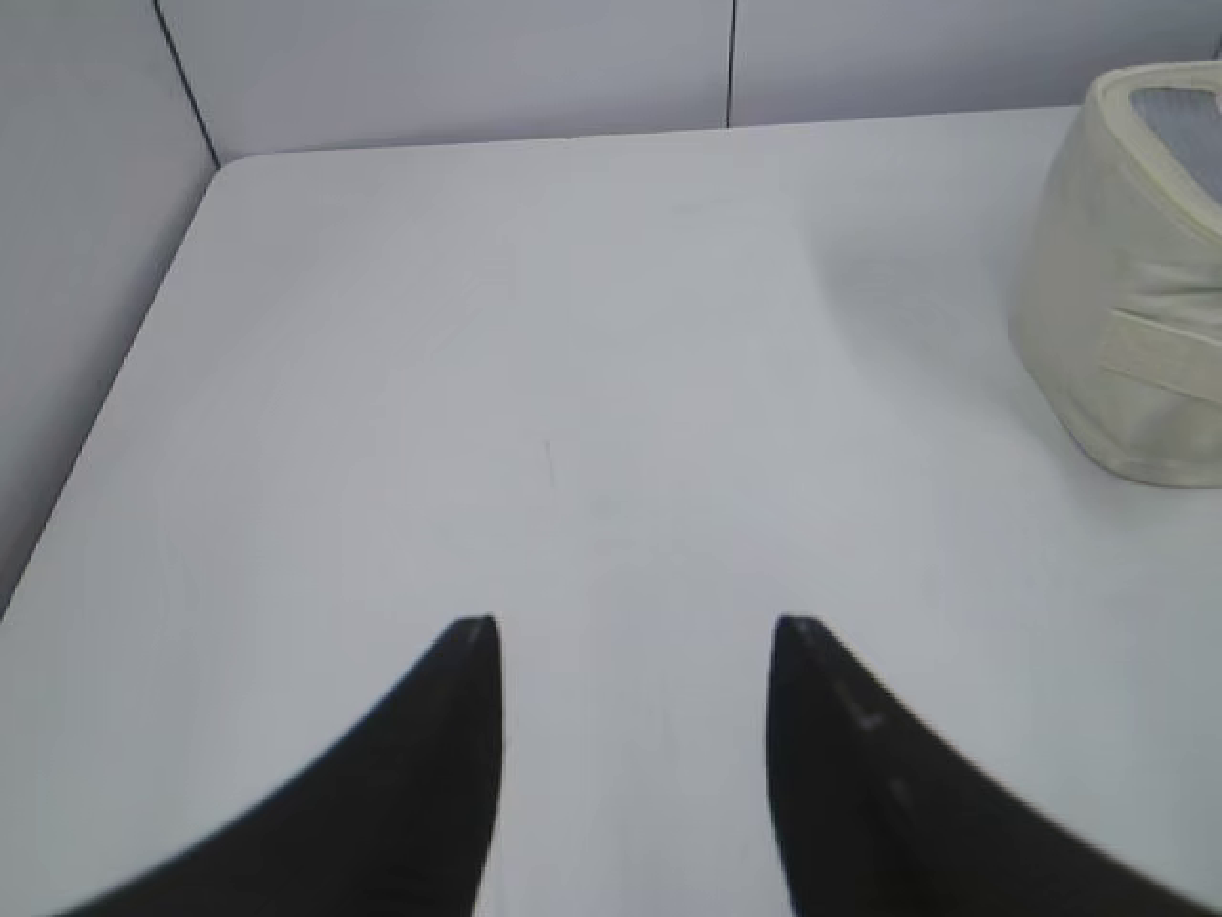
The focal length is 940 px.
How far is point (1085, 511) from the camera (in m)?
0.430
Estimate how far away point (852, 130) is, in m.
0.672
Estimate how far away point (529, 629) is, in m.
0.397
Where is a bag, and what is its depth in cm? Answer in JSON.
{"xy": [1129, 285], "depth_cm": 39.4}
